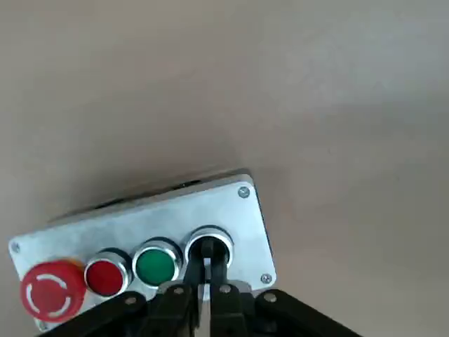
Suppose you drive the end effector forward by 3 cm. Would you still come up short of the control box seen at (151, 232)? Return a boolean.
false

